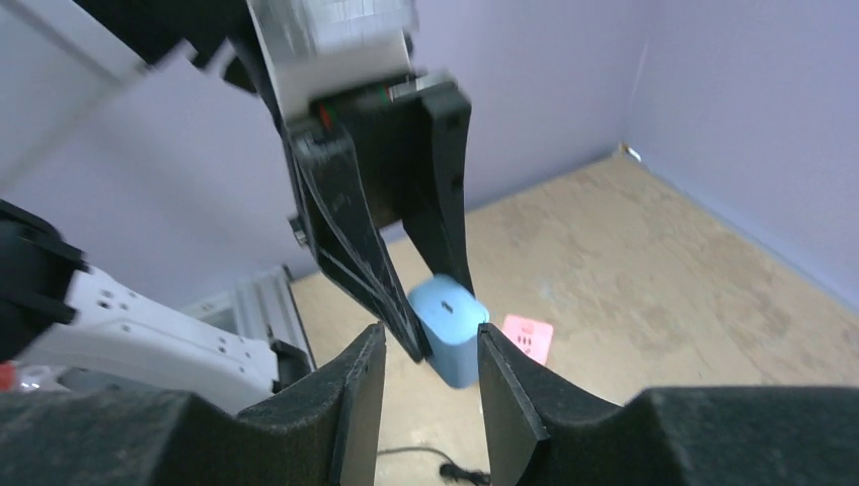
Please report the left/right offset of the pink block near column 529, row 333 from the gripper. Give it in mm. Roughly is fine. Return JSON. Use signs: + is right.
Answer:
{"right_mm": 113}
How far should you strafe to line up with the blue block near column 452, row 313? Give it in mm. Roughly is fine. Return JSON. Use signs: + is right.
Answer:
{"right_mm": 9}
What's the forward offset of the pink block near column 529, row 333 from the fingertips along the tool axis? Give it in mm. Roughly is fine. Return JSON.
Answer:
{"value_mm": 208}
What's the along-axis gap between the gripper tips and the blue block near column 452, row 313? Give it in mm. Roughly is fine. Return JSON.
Answer:
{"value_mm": 44}
